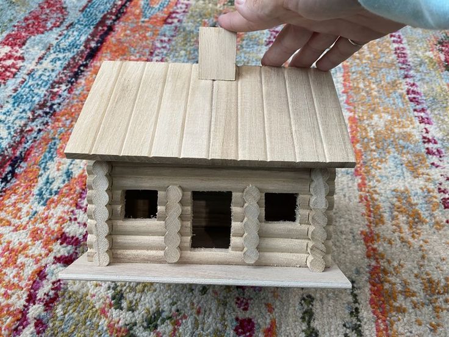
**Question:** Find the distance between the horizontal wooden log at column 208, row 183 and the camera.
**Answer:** It's about 16 in away.

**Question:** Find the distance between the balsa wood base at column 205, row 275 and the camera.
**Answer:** It's about 16 in away.

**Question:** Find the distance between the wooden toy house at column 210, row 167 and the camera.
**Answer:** It's about 16 in away.

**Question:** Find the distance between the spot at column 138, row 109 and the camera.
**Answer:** It's about 17 in away.

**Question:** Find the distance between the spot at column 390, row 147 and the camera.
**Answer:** It's about 24 in away.

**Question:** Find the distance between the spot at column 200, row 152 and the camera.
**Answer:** It's about 16 in away.

